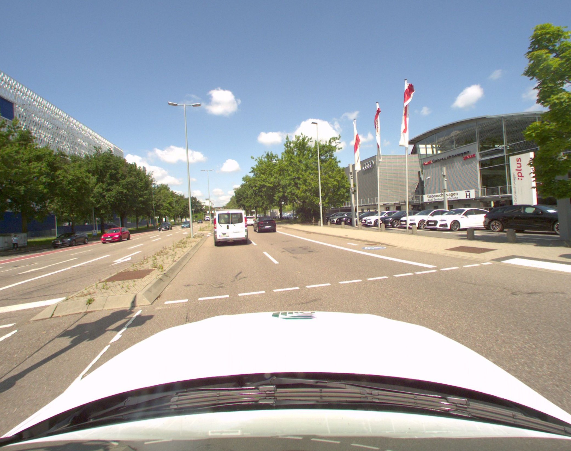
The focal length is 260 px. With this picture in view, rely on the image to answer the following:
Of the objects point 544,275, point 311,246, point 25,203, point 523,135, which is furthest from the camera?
point 25,203

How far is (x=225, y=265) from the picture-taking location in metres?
8.68

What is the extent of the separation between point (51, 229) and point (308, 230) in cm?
6042

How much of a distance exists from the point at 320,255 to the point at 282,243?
16.6 ft

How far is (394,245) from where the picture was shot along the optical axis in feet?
36.8

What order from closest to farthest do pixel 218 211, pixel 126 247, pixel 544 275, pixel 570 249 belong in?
pixel 544 275 → pixel 570 249 → pixel 218 211 → pixel 126 247

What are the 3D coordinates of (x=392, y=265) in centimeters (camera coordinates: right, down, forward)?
(292, 107, 724)

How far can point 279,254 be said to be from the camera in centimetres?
1063

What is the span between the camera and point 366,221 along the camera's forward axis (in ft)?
76.9

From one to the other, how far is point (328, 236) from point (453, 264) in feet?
37.9

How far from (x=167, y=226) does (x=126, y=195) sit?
29.7ft

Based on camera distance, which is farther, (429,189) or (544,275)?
(429,189)

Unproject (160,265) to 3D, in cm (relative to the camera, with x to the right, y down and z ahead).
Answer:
(-359, 111, 775)

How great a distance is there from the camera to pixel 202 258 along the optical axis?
406 inches

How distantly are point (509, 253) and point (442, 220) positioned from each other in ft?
28.0

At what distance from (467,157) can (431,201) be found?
23.5ft

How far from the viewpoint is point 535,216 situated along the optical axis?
40.4 feet

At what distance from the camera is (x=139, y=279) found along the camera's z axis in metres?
6.33

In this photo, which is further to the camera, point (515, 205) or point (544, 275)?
point (515, 205)

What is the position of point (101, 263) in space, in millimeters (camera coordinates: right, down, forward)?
(-7689, 1566, 11368)

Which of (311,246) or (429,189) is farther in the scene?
(429,189)

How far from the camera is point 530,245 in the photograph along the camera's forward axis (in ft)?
27.4

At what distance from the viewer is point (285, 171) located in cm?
3887
